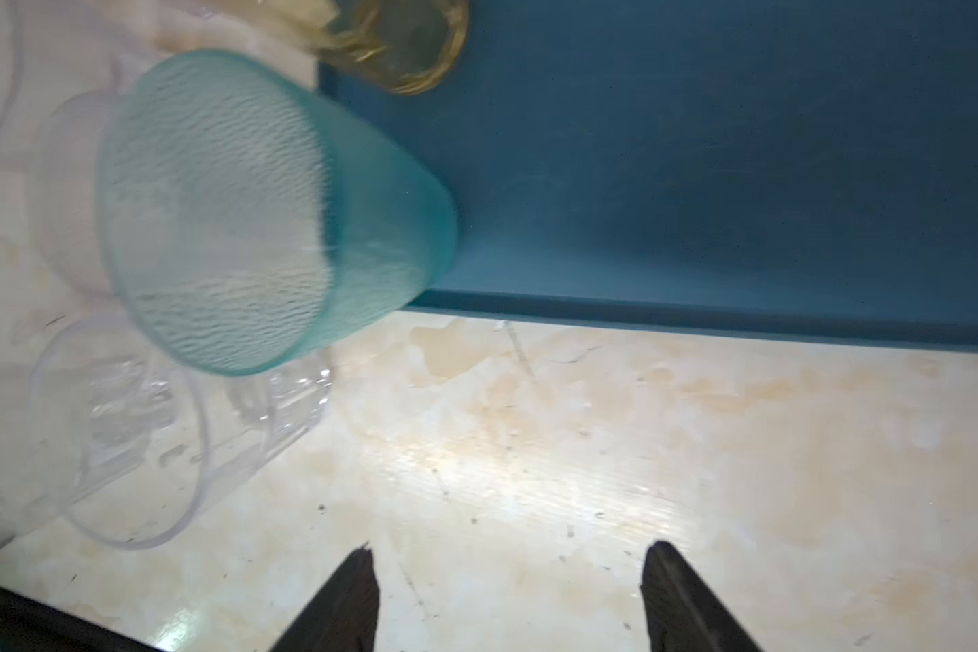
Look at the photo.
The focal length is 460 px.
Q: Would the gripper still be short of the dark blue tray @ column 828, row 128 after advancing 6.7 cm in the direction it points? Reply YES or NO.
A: YES.
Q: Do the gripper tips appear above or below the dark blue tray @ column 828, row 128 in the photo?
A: Below.
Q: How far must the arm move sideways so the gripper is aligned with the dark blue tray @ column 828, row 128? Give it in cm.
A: right 13.2
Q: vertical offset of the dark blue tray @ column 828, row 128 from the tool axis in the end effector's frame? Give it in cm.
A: up 6.7
